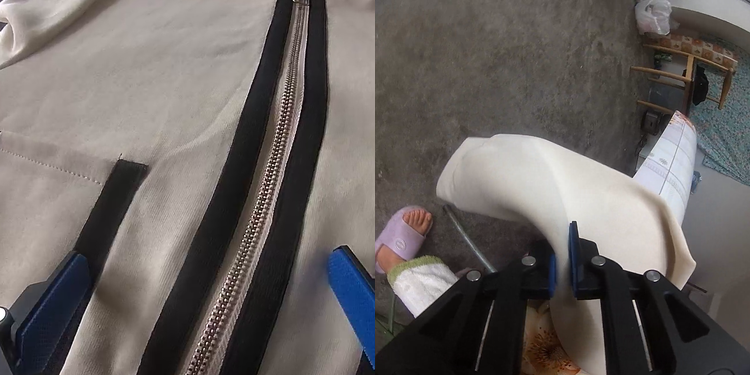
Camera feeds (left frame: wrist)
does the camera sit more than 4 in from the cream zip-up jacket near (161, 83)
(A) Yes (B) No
A
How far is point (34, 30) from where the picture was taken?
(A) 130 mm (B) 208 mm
B
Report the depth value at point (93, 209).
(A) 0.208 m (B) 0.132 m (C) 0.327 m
B
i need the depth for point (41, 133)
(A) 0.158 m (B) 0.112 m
A
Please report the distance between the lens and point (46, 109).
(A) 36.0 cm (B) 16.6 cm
B
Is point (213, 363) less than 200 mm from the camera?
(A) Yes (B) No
A
